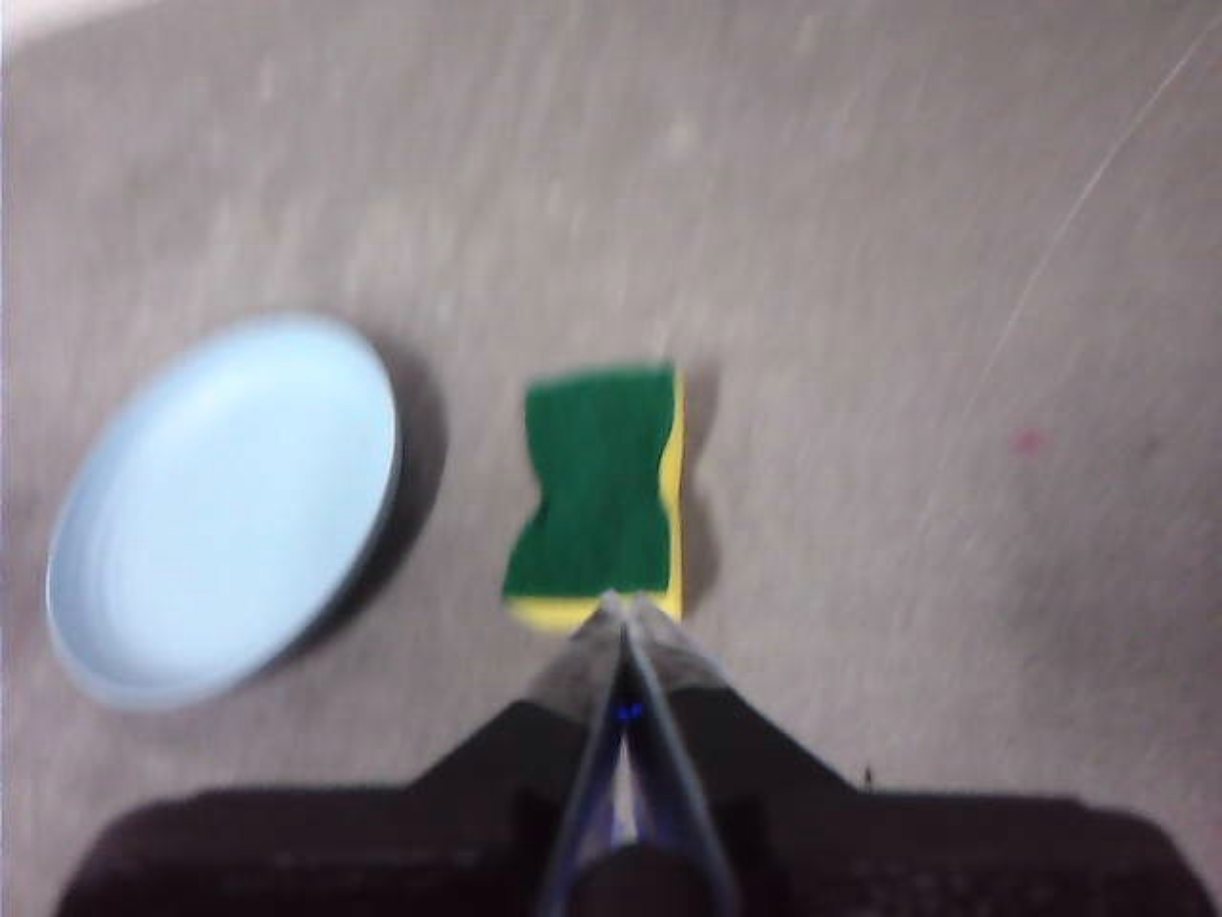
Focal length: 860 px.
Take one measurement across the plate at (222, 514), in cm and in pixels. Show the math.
Physical size ≈ 19.3 cm
Edge pixels: (59, 658), (382, 365)
Size in the image = sqrt((382 - 59)^2 + (658 - 365)^2) = 436 px
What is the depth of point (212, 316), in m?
0.512
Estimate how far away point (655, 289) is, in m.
0.401
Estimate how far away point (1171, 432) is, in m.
0.291
